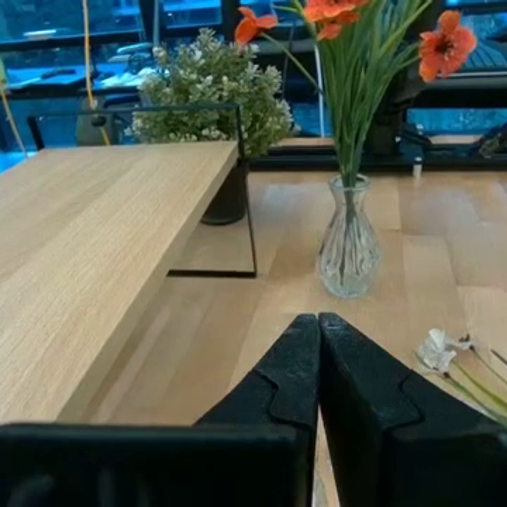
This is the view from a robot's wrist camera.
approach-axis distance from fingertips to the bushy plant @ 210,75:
42.7 cm
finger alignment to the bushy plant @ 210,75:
6.8 cm to the left and 7.3 cm up
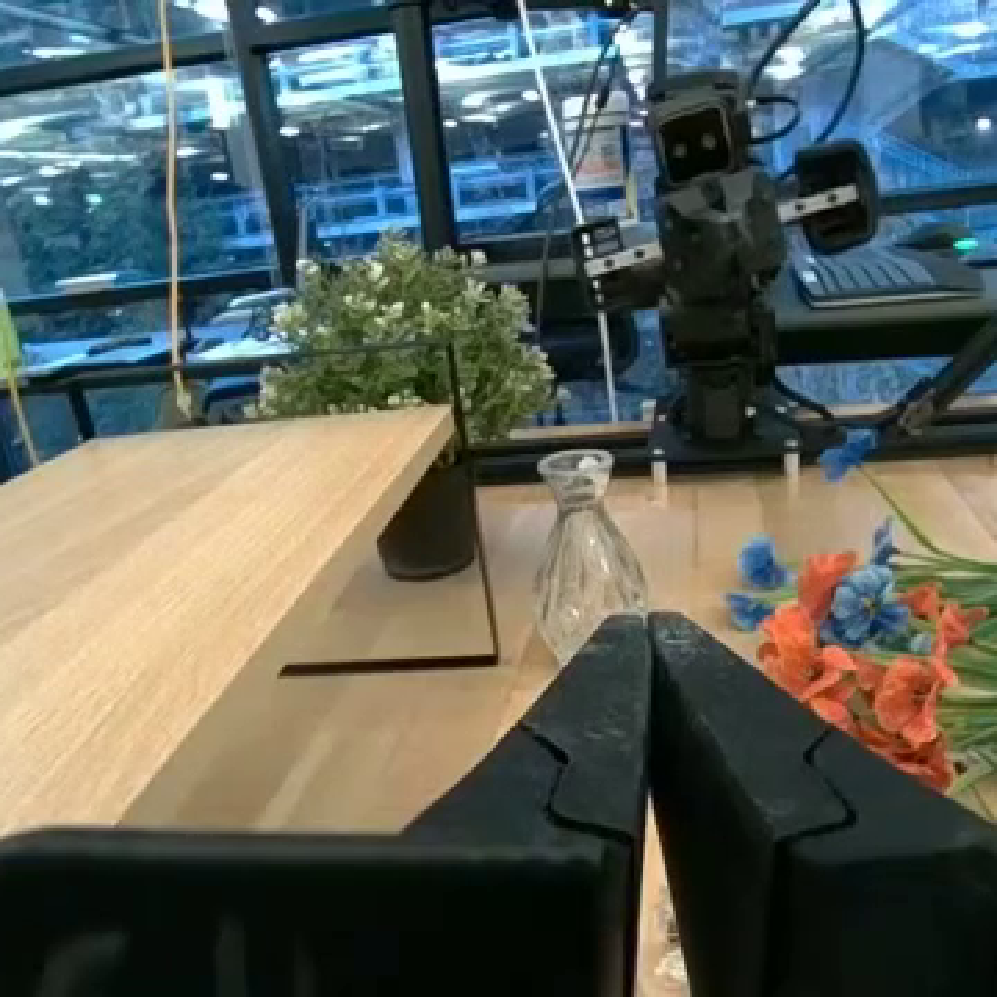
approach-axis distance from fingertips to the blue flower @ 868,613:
27.4 cm
